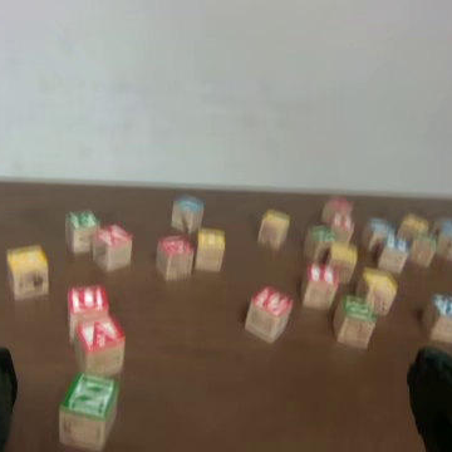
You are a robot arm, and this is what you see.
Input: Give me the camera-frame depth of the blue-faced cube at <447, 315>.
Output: About 40.0 centimetres from the camera.
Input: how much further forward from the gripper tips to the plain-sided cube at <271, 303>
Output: The plain-sided cube at <271, 303>: 23.2 centimetres.
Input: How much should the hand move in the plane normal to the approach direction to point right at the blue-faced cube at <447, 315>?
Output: You'd move 23.5 centimetres to the right and 18.3 centimetres down.
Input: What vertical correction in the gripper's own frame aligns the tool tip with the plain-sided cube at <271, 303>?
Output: It's 15.4 centimetres down in the gripper's frame.
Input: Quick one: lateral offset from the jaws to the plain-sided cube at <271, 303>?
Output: Around 5.7 centimetres to the right.
